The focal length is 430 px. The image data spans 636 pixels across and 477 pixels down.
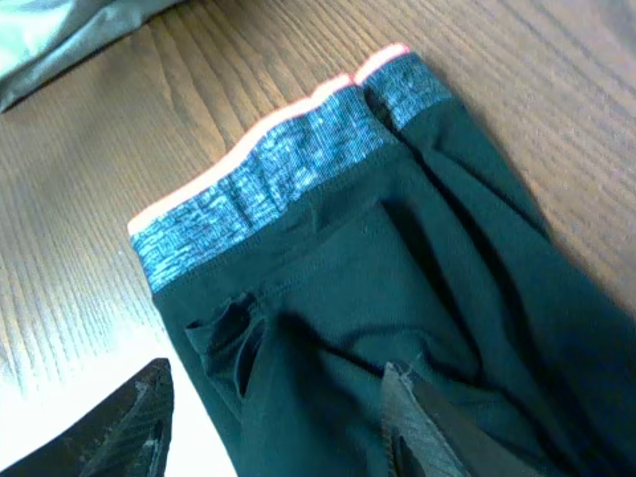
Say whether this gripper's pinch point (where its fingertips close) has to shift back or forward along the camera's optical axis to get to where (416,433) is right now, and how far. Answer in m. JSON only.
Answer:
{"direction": "back", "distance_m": 0.018}

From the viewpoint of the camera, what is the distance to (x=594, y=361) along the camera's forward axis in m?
0.192

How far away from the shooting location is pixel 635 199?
22.5 cm

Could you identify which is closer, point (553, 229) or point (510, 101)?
point (553, 229)

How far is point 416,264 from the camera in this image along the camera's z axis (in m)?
0.197

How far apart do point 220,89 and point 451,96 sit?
15.1 centimetres

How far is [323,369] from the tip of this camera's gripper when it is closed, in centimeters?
10.5

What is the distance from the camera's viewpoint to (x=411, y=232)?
0.658 ft

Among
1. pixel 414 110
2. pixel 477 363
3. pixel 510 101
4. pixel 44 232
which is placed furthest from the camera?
pixel 44 232

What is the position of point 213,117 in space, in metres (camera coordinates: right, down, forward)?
(-0.070, -0.081, 0.283)

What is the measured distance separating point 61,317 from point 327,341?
6.91 inches

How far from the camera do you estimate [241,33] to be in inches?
11.85

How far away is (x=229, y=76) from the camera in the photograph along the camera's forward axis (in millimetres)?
291

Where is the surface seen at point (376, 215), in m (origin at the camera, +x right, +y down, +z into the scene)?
(0.026, -0.011, 0.199)

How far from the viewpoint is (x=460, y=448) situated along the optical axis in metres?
0.063

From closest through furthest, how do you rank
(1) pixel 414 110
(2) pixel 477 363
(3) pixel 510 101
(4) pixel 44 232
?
(2) pixel 477 363 → (1) pixel 414 110 → (3) pixel 510 101 → (4) pixel 44 232

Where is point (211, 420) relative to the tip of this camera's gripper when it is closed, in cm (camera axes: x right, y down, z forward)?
(-4.6, 5.9, 12.2)

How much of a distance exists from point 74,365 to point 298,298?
149 millimetres

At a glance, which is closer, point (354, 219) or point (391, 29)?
point (354, 219)

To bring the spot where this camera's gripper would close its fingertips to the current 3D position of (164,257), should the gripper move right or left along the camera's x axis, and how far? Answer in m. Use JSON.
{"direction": "left", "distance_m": 0.073}

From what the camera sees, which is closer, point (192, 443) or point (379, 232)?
point (379, 232)

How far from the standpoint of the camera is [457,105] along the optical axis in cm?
22.5

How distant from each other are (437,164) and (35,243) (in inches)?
10.35

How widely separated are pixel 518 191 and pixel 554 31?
112 millimetres

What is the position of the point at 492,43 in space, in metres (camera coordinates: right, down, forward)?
(0.103, -0.116, 0.264)

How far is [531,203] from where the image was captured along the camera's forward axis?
0.720 ft

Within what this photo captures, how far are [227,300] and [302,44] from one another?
180 millimetres
